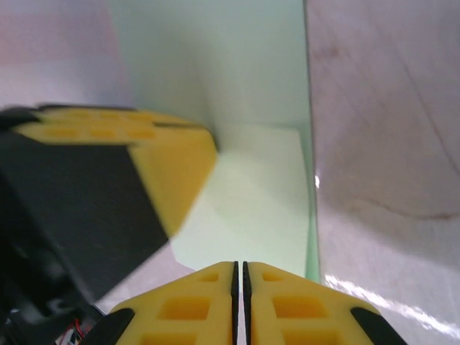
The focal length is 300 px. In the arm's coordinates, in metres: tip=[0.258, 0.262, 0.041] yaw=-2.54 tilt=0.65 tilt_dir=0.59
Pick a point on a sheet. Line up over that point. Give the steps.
Sheet: at (247, 80)
Going straight down, the gripper lands at: (290, 224)
Error right in the picture ≈ -0.019 m
Error up in the picture ≈ 0.053 m
Picture right, in the arm's axes = (cos(yaw), sin(yaw)) = (cos(-2.54), sin(-2.54)) = (-0.824, -0.566)
Picture up, in the arm's axes = (-sin(yaw), cos(yaw)) = (0.566, -0.824)
Move = error right * picture right + error up * picture up = -0.019 * (-0.824, -0.566) + 0.053 * (0.566, -0.824) = (0.046, -0.033) m
Goal = tip + move = (0.258, 0.262) + (0.046, -0.033) = (0.304, 0.229) m
Distance to move = sqrt(0.046^2 + (-0.033)^2) = 0.057 m
Lined up to begin with (within 0.02 m)? 0.057 >= 0.02, so no
